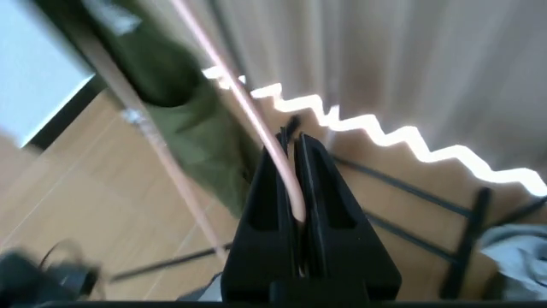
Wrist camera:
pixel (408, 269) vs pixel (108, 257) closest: pixel (408, 269)
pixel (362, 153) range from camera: 3.6 ft
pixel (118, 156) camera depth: 4.7 ft
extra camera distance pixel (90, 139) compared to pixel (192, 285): 1.5 ft
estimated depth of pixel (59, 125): 5.4 ft
